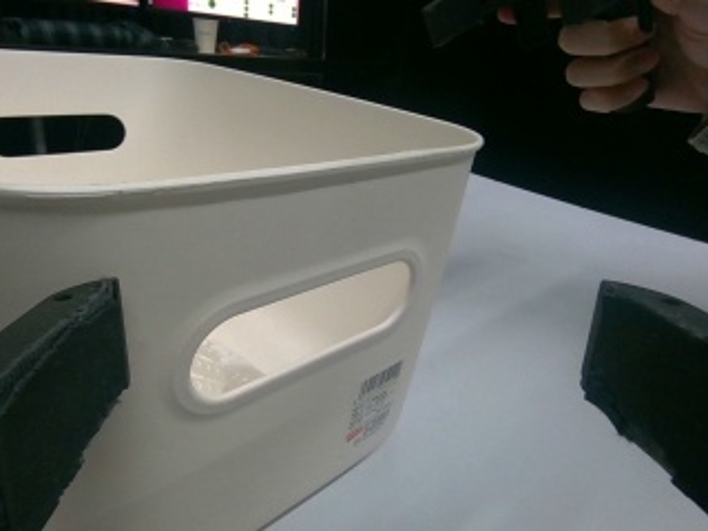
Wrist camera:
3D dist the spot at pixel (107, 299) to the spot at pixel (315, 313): 0.21 metres
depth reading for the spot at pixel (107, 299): 0.08 metres
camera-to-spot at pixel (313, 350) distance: 0.29 metres
